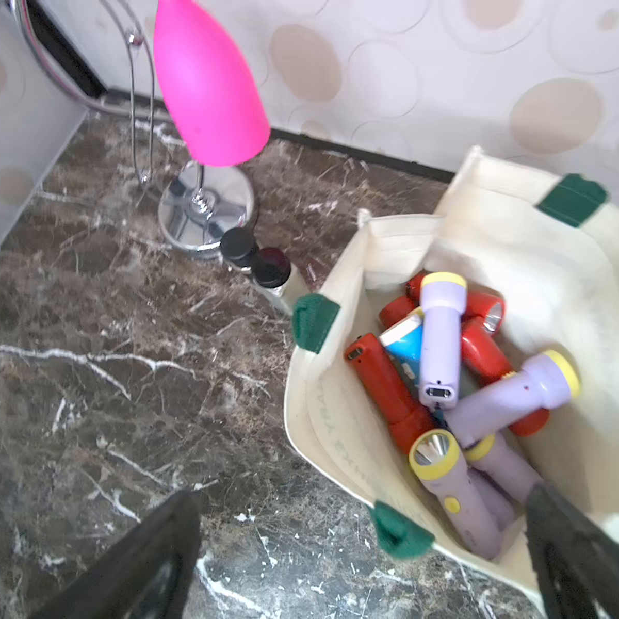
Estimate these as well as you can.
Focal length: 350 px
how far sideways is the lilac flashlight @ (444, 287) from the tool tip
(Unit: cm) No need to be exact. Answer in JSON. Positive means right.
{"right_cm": 8}

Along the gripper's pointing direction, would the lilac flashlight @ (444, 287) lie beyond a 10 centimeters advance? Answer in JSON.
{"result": true}

